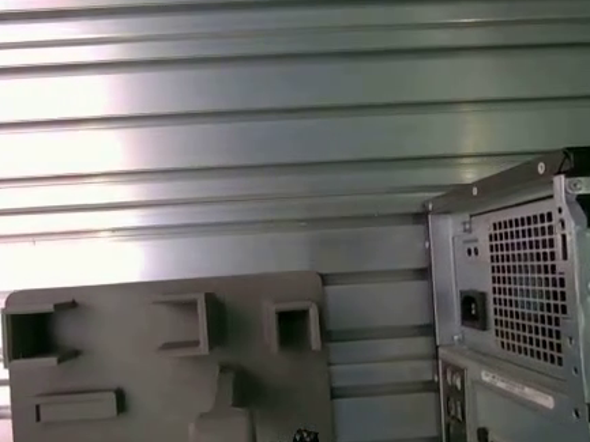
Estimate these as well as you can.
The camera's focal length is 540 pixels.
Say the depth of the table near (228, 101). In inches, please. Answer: Roughly 15.2 inches.
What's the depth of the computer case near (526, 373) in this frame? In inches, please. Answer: Roughly 10.8 inches from the viewpoint.
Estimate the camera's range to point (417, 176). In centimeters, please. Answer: It's 39.5 centimeters away.
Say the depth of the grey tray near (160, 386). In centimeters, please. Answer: The grey tray near (160, 386) sits about 35.4 centimeters away.
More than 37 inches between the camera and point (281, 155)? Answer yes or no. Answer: no
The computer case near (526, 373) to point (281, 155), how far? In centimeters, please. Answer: I get 20.8 centimeters.
